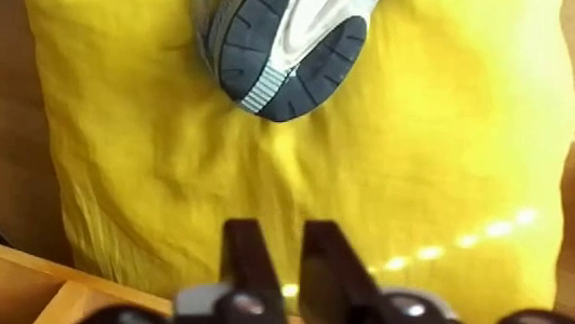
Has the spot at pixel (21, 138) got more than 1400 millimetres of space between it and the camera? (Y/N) N.
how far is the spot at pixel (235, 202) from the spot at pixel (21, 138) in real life That's roughly 257 millimetres.
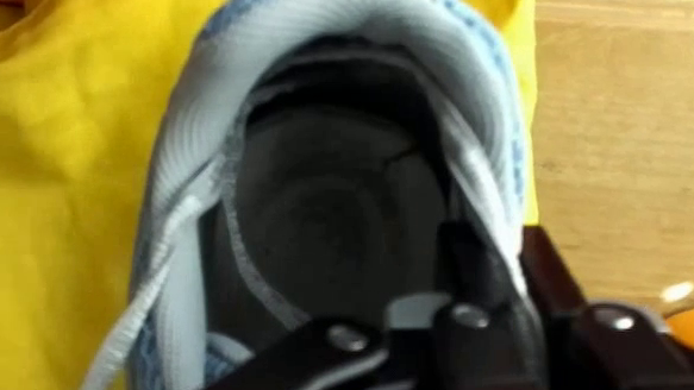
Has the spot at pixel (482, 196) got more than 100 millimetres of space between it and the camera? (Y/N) Y.
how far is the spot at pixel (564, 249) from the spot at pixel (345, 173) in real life That's roughly 259 millimetres.
